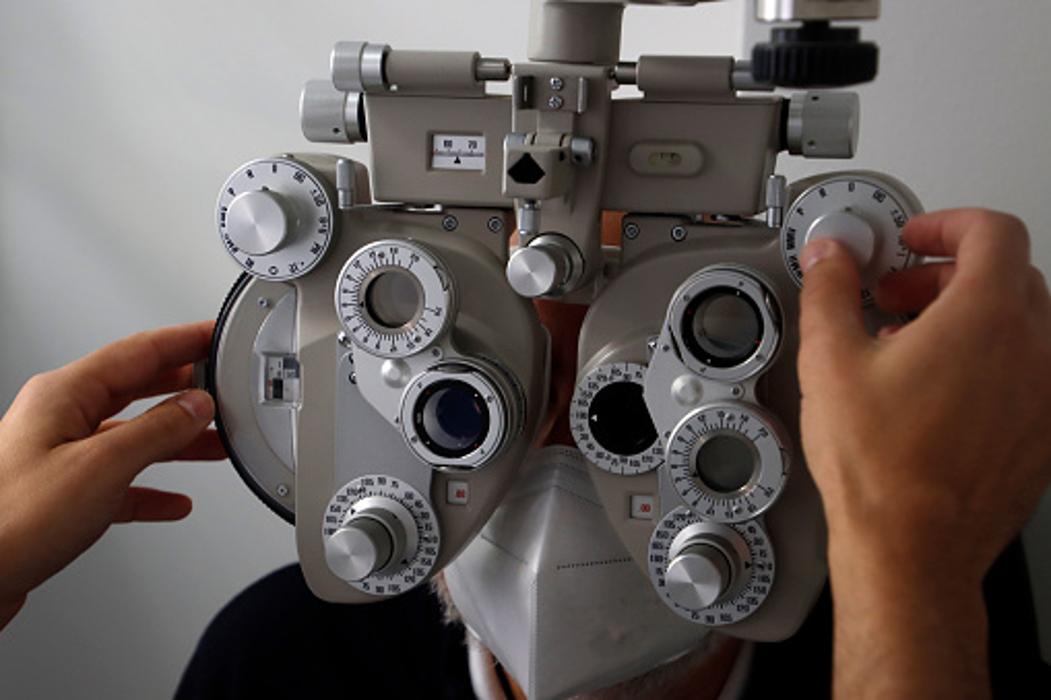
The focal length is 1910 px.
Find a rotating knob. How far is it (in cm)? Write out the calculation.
Pixel: (275, 217)
Edge pixels: (267, 160), (285, 277)
Apparent span = √((285 - 267)² + (277 - 160)²) = 118 px
Actual span ≈ 4.6 cm
Distance = focal length × actual span / apparent span = 1910 × 4.6 / 118 = 74.5 cm
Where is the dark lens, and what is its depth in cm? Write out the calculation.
Pixel: (721, 327)
Edge pixels: (684, 314), (760, 341)
Apparent span = √((760 - 684)² + (341 - 314)²) = 81 px
Actual span ≈ 2.9 cm
Distance = focal length × actual span / apparent span = 1910 × 2.9 / 81 = 68.4 cm
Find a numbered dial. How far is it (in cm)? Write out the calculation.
Pixel: (853, 224)
Edge pixels: (781, 228), (919, 211)
Apparent span = √((919 - 781)² + (228 - 211)²) = 139 px
Actual span ≈ 4.9 cm
Distance = focal length × actual span / apparent span = 1910 × 4.9 / 139 = 67.3 cm
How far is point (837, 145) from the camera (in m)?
0.70
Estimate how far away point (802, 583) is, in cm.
71.3
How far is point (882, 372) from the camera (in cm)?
62.3
